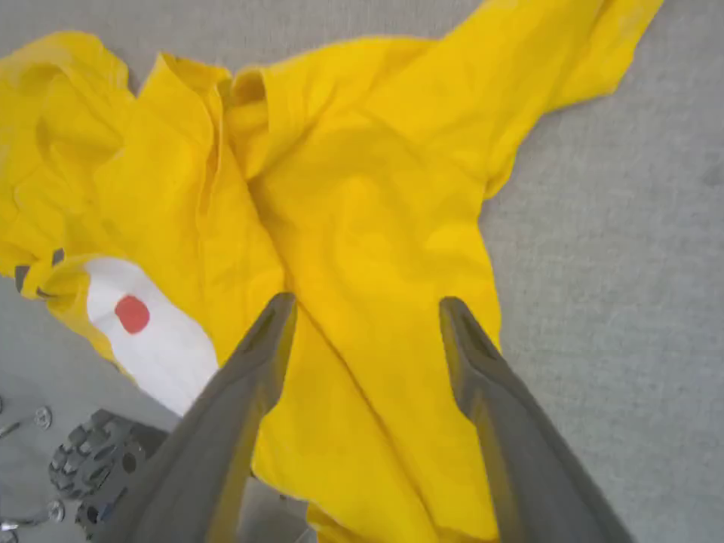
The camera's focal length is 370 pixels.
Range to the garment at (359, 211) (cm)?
about 14.4 centimetres
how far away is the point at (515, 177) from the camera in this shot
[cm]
about 14.1 centimetres
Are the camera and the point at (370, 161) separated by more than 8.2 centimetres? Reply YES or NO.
YES
